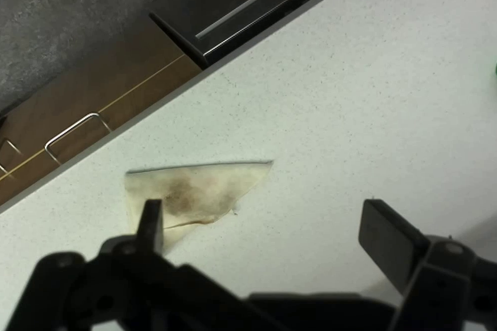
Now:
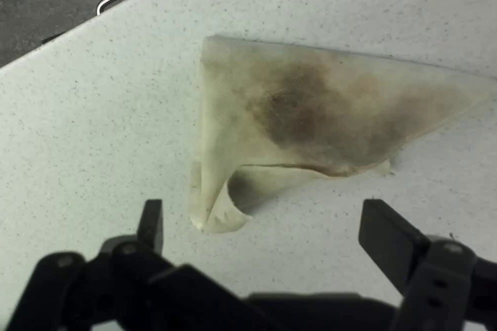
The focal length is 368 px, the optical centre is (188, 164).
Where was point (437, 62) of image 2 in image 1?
[241, 160]
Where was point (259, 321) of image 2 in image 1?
on the gripper
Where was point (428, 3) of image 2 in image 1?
[228, 137]
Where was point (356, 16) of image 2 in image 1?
[197, 149]
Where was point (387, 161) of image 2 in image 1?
[231, 210]
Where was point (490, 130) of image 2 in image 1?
[275, 182]
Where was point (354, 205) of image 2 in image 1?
[224, 231]
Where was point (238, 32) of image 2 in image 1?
[141, 166]
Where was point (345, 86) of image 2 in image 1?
[200, 184]
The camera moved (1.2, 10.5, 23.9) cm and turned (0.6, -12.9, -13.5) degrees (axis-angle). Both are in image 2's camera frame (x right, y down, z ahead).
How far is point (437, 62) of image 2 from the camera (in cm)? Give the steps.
Same point in image 1: (241, 160)
Lens distortion: small
Without the rotation = (241, 160) rotated by (-0.6, 12.9, 13.5) degrees = (328, 187)
Parallax in y = 187 - 62 = 125 px
Pixels from centre = 187 - 164 = 23 px
Depth = (focal length * move down - pixels from centre * move ahead) / parallax = (368 * 10.5 - 23 * 23.9) / 125 = (3864 - 549.7) / 125 = 3314.3 / 125 = 26.5 cm
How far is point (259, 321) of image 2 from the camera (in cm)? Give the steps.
Same point in image 1: it moves with the camera, so can't triangulate
Depth: about 7.7 cm
